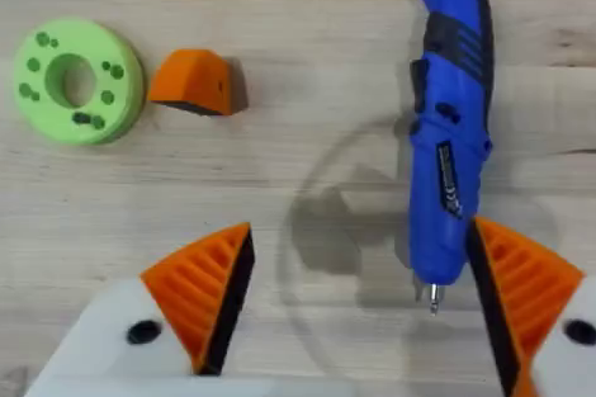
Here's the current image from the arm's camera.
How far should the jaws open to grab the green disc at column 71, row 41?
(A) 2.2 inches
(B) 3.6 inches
(B)
